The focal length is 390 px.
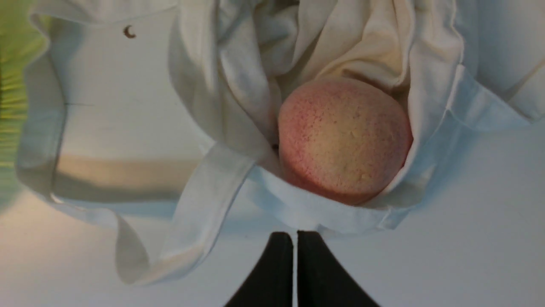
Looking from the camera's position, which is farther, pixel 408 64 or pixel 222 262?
pixel 222 262

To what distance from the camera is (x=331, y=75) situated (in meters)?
0.226

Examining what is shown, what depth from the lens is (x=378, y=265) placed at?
28.3cm

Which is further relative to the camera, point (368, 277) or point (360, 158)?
point (368, 277)

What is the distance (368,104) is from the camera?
0.210 meters

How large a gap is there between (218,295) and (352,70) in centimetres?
19.5

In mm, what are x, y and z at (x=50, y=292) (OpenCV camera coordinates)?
(-183, 105, 309)

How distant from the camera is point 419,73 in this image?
0.222 meters

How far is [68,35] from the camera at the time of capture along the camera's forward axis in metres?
0.284

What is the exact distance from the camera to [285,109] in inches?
8.86

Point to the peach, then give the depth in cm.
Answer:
(343,140), 20.6 cm

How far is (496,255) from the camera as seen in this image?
0.283m

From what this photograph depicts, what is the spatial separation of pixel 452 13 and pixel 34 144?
29.4 centimetres

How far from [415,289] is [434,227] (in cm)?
4.8

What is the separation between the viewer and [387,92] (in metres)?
0.237

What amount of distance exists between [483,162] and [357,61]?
0.399ft

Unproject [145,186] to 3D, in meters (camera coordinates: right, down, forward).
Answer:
(-0.098, 0.019, 0.280)
